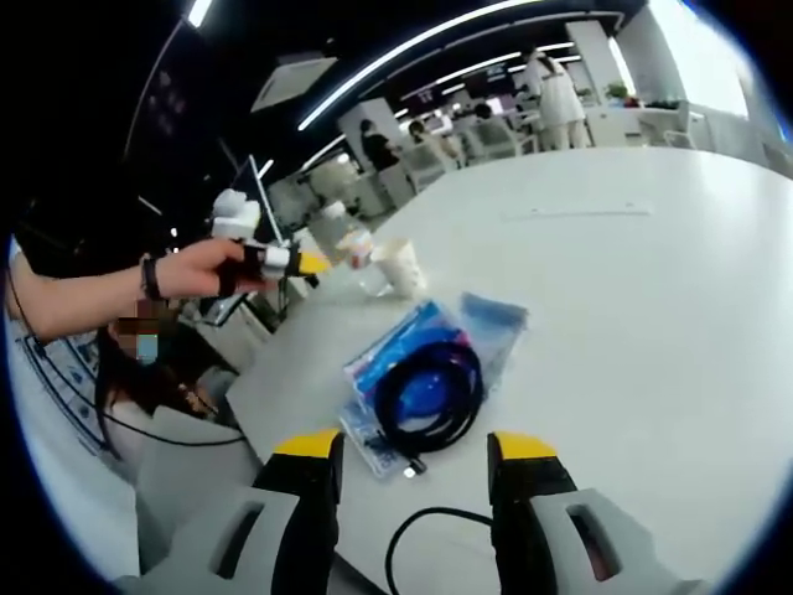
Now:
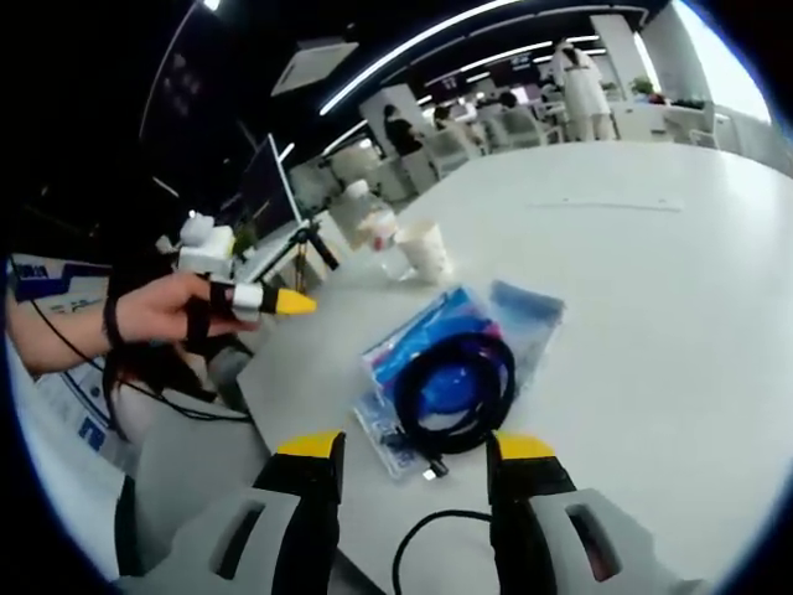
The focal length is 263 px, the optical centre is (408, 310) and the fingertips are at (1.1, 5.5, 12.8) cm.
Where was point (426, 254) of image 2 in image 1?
[401, 271]
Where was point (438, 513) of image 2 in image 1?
[423, 511]
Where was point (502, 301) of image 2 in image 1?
[472, 312]
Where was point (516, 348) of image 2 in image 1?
[483, 354]
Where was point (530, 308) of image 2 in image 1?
[497, 316]
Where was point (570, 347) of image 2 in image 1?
[536, 352]
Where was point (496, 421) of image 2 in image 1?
[467, 421]
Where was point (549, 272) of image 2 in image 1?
[516, 281]
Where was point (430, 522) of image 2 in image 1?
[417, 519]
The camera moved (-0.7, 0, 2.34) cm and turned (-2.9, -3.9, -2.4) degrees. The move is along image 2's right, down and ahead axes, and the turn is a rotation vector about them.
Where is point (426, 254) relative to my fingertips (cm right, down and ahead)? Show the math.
Same point in image 1: (401, 271)
Lens distortion: small
Without the rotation = (401, 271) rotated by (2.9, 3.9, 2.4) degrees = (421, 257)
Shift in x = 421 - 426 = -5 px, too small to triangulate
Estimated depth ≈ 34.9 cm
Right of the camera = (x - centre x) · depth / focal length = (426 - 408) · 34.9 / 263 = 2.4 cm
Down from the camera = (y - centre y) · depth / focal length = (254 - 310) · 34.9 / 263 = -7.4 cm
Offset = (right, down, depth) - fingertips = (2.4, -7.4, 34.9) - (1.1, 5.5, 12.8) = (1.3, -12.9, 22.1) cm
Between the fingers? no
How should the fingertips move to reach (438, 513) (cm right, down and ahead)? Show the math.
Same point in image 1: (423, 511)
Lens distortion: too large to triangulate
Estimated depth ≈ 15.1 cm
Right of the camera ≈ 2.2 cm
Down from the camera ≈ 15.0 cm
Offset = (right, down, depth) - fingertips = (2.2, 15.0, 15.1) - (1.1, 5.5, 12.8) = (1.1, 9.5, 2.3) cm
Between the fingers? no
